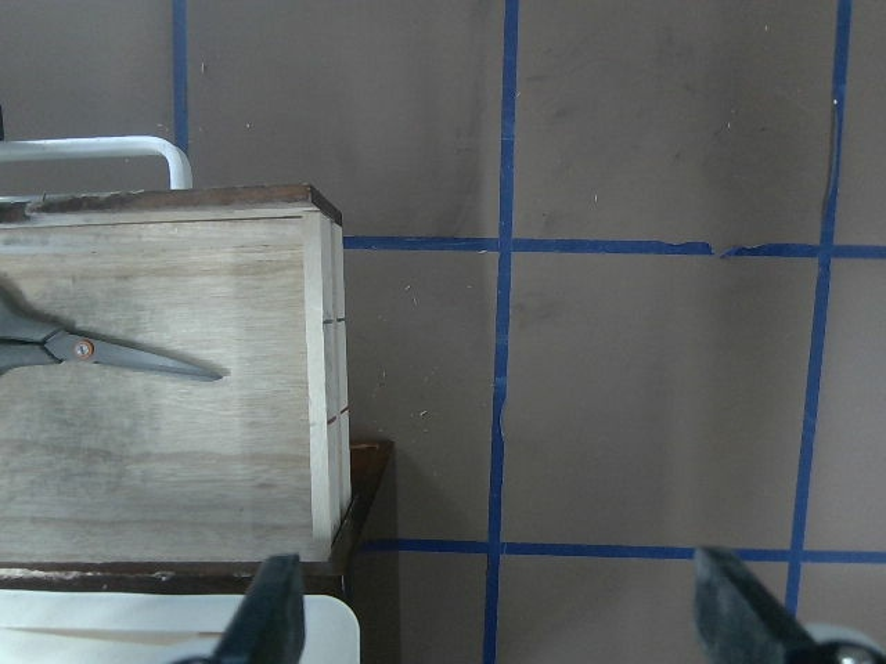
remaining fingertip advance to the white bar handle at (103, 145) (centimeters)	19.3
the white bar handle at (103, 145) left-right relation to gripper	left
